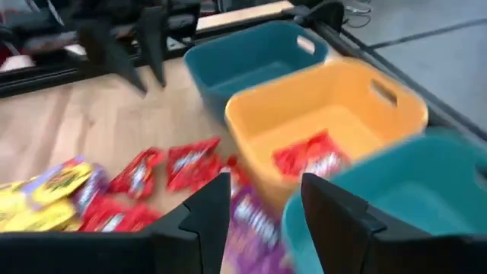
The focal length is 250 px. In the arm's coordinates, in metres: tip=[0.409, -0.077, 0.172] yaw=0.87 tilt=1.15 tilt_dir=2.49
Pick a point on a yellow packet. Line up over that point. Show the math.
Yellow packet: at (29, 220)
Where the gripper would land: below the image
Error right in the image ≈ -0.271 m
Error up in the image ≈ 0.065 m
Image right, in the arm's axes = (cos(yaw), sin(yaw)) = (cos(0.87), sin(0.87)) = (0.645, 0.764)
Image up, in the arm's axes = (-sin(yaw), cos(yaw)) = (-0.764, 0.645)
Move = error right · image right + error up · image up = -0.271 · (0.645, 0.764) + 0.065 · (-0.764, 0.645) = (-0.224, -0.165) m
Goal = tip + move = (0.409, -0.077) + (-0.224, -0.165) = (0.185, -0.242) m
Length of the move = √((-0.224)² + (-0.165)²) = 0.278 m
Already lined up (within 0.02 m)? 0.278 ≥ 0.02, so no
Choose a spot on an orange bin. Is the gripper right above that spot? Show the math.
Orange bin: at (338, 98)
Where the gripper would land: below the image
Error right in the image ≈ 0.113 m
Error up in the image ≈ 0.240 m
Image right, in the arm's axes = (cos(yaw), sin(yaw)) = (cos(0.87), sin(0.87)) = (0.645, 0.764)
Image up, in the arm's axes = (-sin(yaw), cos(yaw)) = (-0.764, 0.645)
Move = error right · image right + error up · image up = 0.113 · (0.645, 0.764) + 0.240 · (-0.764, 0.645) = (-0.110, 0.241) m
Goal = tip + move = (0.409, -0.077) + (-0.110, 0.241) = (0.299, 0.164) m
Length of the move = √((-0.110)² + 0.241²) = 0.265 m
Lined up (within 0.02 m)? 0.265 ≥ 0.02, so no
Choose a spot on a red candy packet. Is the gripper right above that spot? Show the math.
Red candy packet: at (313, 156)
Where the gripper would land: below the image
Error right in the image ≈ 0.057 m
Error up in the image ≈ 0.141 m
Image right, in the arm's axes = (cos(yaw), sin(yaw)) = (cos(0.87), sin(0.87)) = (0.645, 0.764)
Image up, in the arm's axes = (-sin(yaw), cos(yaw)) = (-0.764, 0.645)
Move = error right · image right + error up · image up = 0.057 · (0.645, 0.764) + 0.141 · (-0.764, 0.645) = (-0.071, 0.134) m
Goal = tip + move = (0.409, -0.077) + (-0.071, 0.134) = (0.338, 0.057) m
Length of the move = √((-0.071)² + 0.134²) = 0.152 m
Lined up (within 0.02 m)? 0.152 ≥ 0.02, so no
